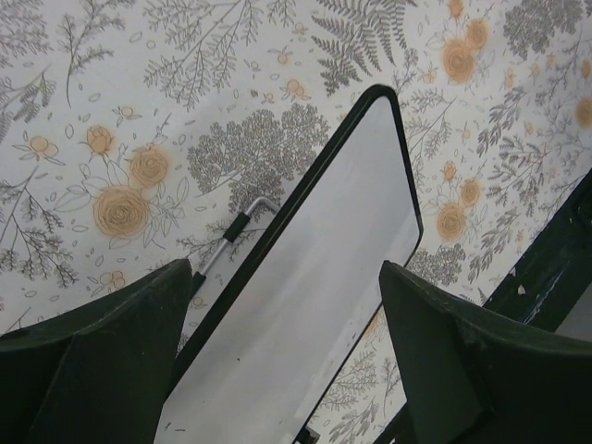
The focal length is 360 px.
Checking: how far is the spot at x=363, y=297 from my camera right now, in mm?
The camera sees the spot at x=363, y=297 at a depth of 290 millimeters.
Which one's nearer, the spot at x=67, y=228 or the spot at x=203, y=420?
Looking at the spot at x=67, y=228 and the spot at x=203, y=420, the camera sits closer to the spot at x=203, y=420.
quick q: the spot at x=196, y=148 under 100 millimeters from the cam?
No.
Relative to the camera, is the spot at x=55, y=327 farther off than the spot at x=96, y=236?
No.
